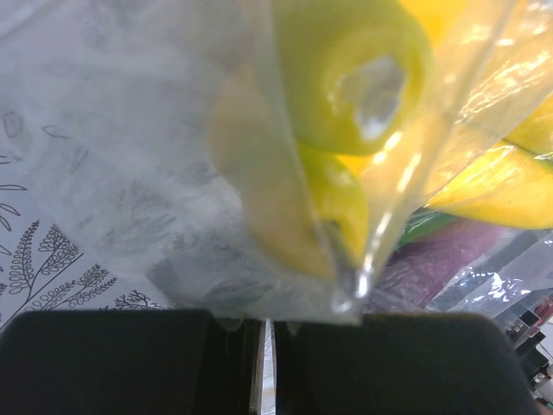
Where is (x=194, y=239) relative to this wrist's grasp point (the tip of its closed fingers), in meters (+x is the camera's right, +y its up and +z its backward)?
(-0.026, 0.008, 0.025)

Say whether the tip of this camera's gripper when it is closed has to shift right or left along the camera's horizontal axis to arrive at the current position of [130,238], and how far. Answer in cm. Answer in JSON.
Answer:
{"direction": "left", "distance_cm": 4.6}

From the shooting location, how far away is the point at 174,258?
0.13m

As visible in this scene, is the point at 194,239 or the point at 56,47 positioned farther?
the point at 194,239

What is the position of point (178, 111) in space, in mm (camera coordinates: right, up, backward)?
(-26, 28, -95)

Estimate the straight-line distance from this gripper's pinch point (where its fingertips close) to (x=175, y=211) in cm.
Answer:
4.9

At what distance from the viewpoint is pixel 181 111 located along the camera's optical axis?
96 mm

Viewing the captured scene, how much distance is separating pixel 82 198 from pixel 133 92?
0.04 metres

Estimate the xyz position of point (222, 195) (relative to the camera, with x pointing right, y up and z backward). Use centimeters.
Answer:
(-1.6, 0.5, -11.5)

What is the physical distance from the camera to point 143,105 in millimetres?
90

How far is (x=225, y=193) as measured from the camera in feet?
0.38

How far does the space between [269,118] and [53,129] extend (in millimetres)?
56

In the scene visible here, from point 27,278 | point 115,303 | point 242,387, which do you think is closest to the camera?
point 242,387

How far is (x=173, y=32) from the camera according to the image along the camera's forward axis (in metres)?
0.08

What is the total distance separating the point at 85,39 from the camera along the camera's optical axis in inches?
2.97

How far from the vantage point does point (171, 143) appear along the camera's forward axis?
0.10m

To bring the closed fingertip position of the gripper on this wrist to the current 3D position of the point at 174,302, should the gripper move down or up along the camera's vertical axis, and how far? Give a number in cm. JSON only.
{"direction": "down", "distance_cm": 2.1}

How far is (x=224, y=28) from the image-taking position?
0.09 meters

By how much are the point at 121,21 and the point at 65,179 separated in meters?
0.04

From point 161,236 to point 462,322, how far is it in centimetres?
10.4

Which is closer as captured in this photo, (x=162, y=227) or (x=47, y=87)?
(x=47, y=87)

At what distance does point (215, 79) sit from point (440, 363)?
0.09 meters

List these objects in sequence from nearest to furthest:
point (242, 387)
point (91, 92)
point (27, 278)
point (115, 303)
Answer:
point (242, 387) → point (91, 92) → point (27, 278) → point (115, 303)

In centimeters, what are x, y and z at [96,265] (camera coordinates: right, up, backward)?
(-5.9, -1.9, -11.4)

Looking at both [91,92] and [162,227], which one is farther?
[162,227]

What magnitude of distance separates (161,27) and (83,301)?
0.313 feet

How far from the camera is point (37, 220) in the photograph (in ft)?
0.31
